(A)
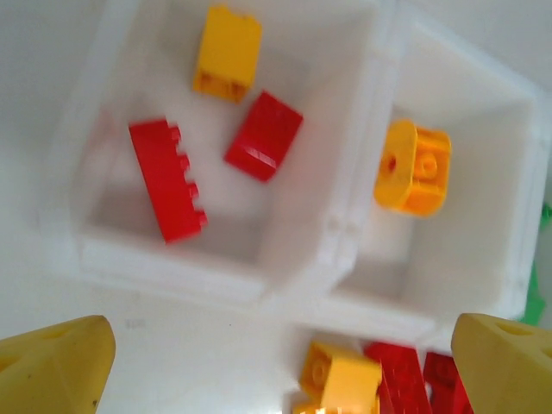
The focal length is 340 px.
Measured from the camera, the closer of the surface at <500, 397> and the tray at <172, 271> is the surface at <500, 397>.
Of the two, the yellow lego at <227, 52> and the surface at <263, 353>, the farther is the surface at <263, 353>.
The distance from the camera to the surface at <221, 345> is 21.5 centimetres.
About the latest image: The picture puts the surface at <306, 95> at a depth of 22.5 centimetres.
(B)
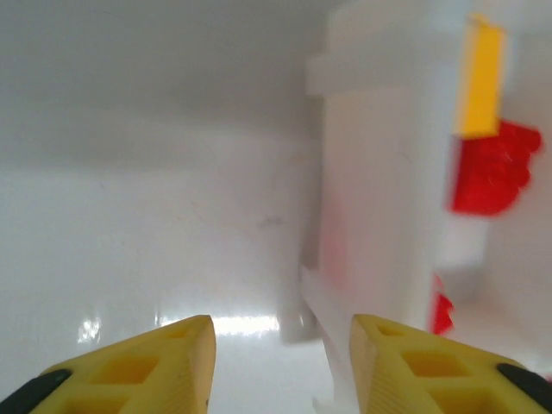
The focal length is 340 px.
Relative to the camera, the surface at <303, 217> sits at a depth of 15.8 centimetres.
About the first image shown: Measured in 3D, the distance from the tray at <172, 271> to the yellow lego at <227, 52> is 12.2 centimetres.
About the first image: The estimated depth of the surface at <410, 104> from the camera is 25.2 centimetres.
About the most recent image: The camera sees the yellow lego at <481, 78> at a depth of 12.7 centimetres.
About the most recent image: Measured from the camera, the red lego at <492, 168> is 15.3 centimetres away.
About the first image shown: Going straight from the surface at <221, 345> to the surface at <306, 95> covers 17.2 centimetres.
